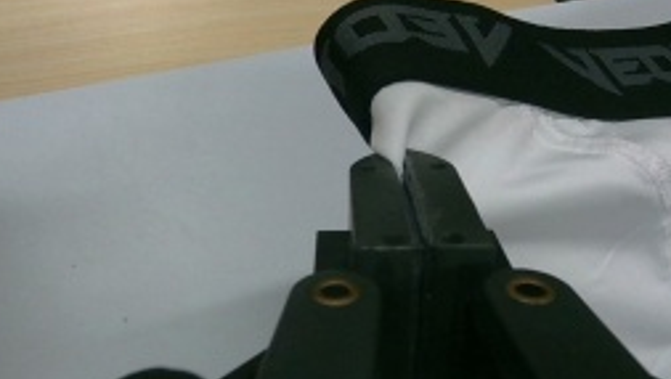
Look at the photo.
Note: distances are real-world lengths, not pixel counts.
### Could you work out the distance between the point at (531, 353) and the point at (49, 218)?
22.7 cm.

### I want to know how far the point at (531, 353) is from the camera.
6.1 cm.

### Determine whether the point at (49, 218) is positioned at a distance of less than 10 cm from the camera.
No.

